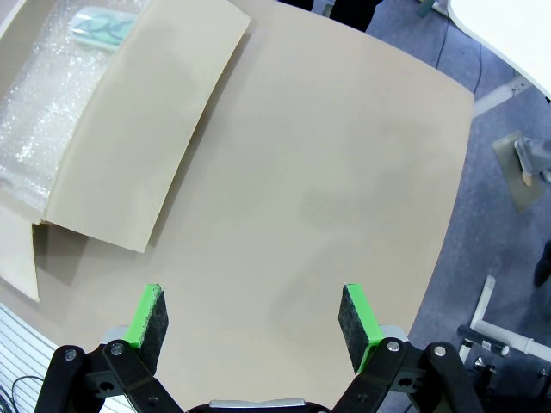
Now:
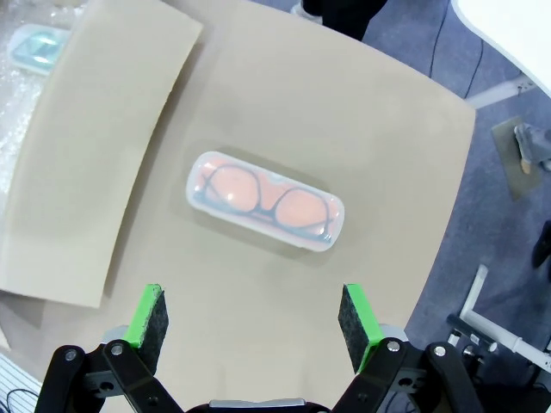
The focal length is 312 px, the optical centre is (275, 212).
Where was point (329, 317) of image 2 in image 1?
[361, 265]
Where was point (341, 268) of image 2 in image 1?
[370, 218]
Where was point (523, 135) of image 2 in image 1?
[523, 148]
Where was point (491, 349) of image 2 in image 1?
[503, 353]
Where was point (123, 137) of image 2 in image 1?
[185, 96]
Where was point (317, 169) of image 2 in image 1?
[346, 134]
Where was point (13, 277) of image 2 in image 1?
[63, 210]
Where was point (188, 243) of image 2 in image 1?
[234, 194]
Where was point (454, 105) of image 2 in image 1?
[454, 89]
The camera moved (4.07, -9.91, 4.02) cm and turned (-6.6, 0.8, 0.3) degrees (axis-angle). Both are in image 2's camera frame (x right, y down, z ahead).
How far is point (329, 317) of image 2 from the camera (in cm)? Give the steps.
Match in image 1: (361, 265)
Lens distortion: small
With the camera's turn undone = (361, 265) rotated by (6.6, -0.8, -0.3) degrees = (355, 228)
Parallax in y = 228 - 317 = -89 px
Pixels from centre = 228 - 212 = 16 px
Depth = (focal length × move down - pixels from centre × move ahead) / parallax = (312 × (-9.91) - 16 × 4.02) / (-89) = (-3091.92 - 64.32) / (-89) = -3156.24 / (-89) = 35.5 cm
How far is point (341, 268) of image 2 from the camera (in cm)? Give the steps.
Match in image 1: (370, 218)
Lens distortion: small
With the camera's turn undone = (370, 218) rotated by (6.6, -0.8, -0.3) degrees = (366, 182)
Parallax in y = 182 - 268 = -86 px
Pixels from centre = 182 - 212 = -30 px
Depth = (focal length × move down - pixels from centre × move ahead) / parallax = (312 × (-9.91) - (-30) × 4.02) / (-86) = (-3091.92 - (-120.6)) / (-86) = -2971.32 / (-86) = 34.6 cm
